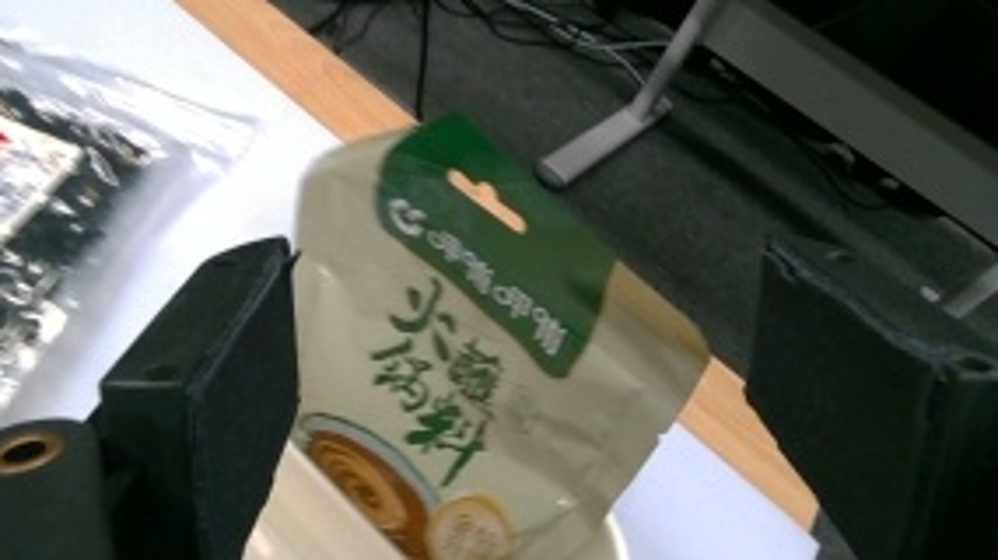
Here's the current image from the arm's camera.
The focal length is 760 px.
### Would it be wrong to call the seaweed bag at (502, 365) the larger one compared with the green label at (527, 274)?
no

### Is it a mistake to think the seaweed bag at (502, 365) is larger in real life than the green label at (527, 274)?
no

